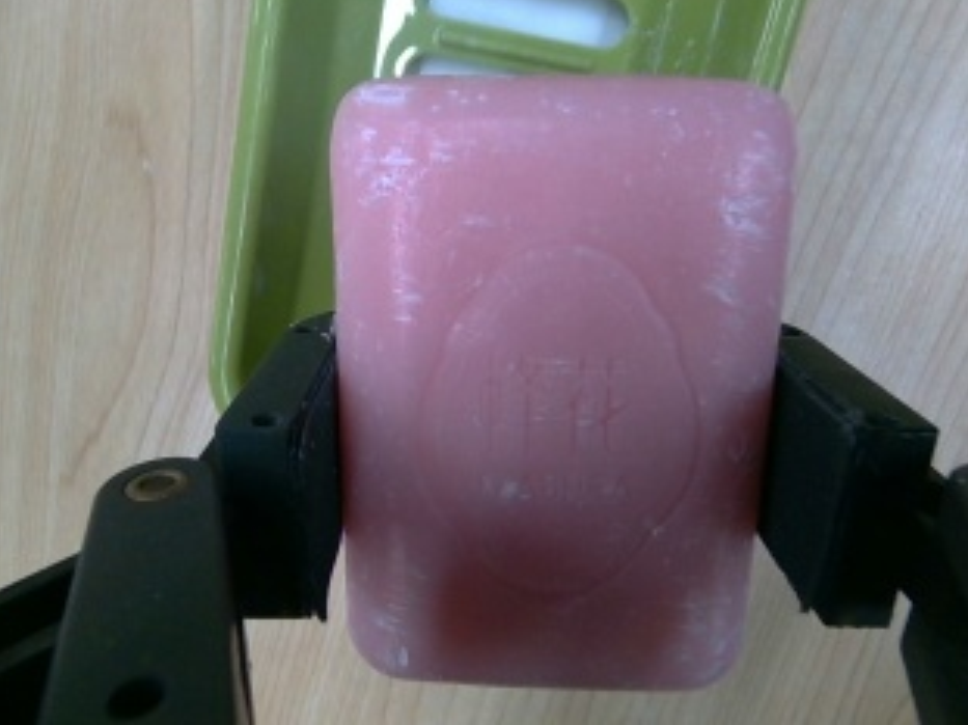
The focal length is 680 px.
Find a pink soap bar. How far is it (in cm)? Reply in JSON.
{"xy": [564, 203], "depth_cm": 7.0}
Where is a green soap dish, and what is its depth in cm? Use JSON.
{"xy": [343, 32], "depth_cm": 14.1}
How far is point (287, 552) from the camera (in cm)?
7.3
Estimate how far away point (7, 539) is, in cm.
18.6
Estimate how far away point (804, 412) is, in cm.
7.5
